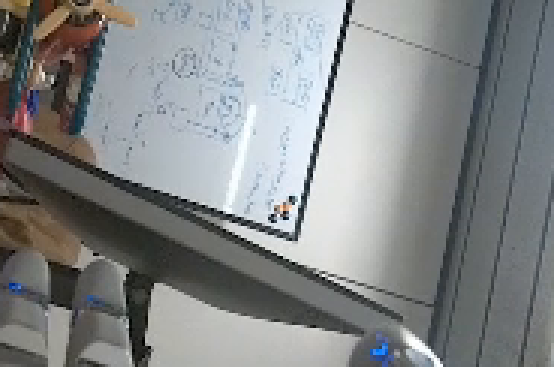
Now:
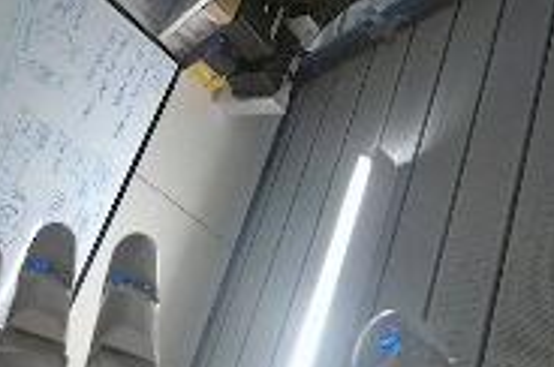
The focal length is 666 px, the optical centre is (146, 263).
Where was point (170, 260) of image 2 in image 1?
[403, 109]
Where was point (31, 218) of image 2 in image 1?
[250, 102]
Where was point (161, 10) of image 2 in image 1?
out of view
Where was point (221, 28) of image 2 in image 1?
out of view
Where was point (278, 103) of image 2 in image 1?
out of view
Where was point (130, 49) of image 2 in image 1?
out of view
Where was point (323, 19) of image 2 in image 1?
out of view
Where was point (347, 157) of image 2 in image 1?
out of view
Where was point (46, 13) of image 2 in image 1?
out of view
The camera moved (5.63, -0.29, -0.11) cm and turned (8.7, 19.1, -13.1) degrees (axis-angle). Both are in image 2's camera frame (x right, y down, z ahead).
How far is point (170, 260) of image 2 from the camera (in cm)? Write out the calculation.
Same point in image 1: (403, 109)
Lens distortion: small, but non-square pixels can throw off triangulation
Depth by eye ≈ 269.7 cm
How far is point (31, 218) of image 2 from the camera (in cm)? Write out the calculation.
Same point in image 1: (250, 102)
Lens distortion: small, but non-square pixels can throw off triangulation
Depth by eye ≈ 218.0 cm
